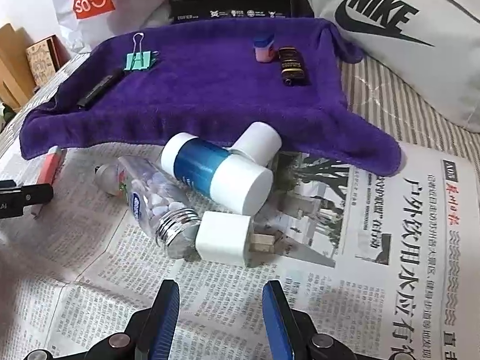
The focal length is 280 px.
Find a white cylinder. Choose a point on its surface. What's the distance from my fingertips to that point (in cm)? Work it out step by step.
Where the fingertips would meet: at (223, 294), depth ≈ 12.9 cm
White cylinder: at (261, 141), depth ≈ 18.9 cm
Forward = object depth − fingertip depth = 18.9 − 12.9 = 6.0 cm
Right of the fingertips ≈ 2.7 cm
Down from the fingertips ≈ -9.0 cm
Straight-line distance = √(forward² + right² + down²) = √(6.0² + 2.7² + (-9.0)²) = 11.1 cm
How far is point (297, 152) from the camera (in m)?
0.21
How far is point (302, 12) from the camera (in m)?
0.35
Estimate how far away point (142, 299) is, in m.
0.17
